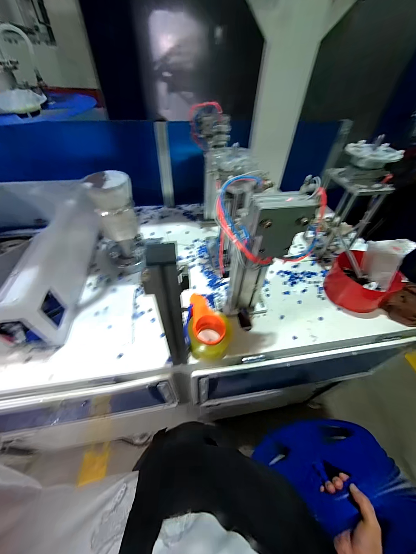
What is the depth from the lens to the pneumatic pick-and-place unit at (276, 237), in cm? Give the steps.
Edge pixels: (249, 174), (249, 313)
True size across the line of sight ≈ 32.5 cm
Apparent size = 313 − 174 = 139 px
Focal length ≈ 210 px
Distance from the camera = focal length × true size / apparent size = 210 × 32.5 / 139 = 49.1 cm
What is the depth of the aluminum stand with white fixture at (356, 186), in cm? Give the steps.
Edge pixels: (397, 150), (319, 256)
True size across the line of sight ≈ 46.1 cm
Apparent size = √((397 − 319)² + (256 − 150)²) = 132 px
Distance from the camera = focal length × true size / apparent size = 210 × 46.1 / 132 = 73.3 cm
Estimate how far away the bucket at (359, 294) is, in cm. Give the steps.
Edge pixels: (339, 254), (401, 289)
True size across the line of sight ≈ 22.7 cm
Apparent size = √((401 − 339)² + (289 − 254)²) = 71 px
Distance from the camera = focal length × true size / apparent size = 210 × 22.7 / 71 = 67.1 cm
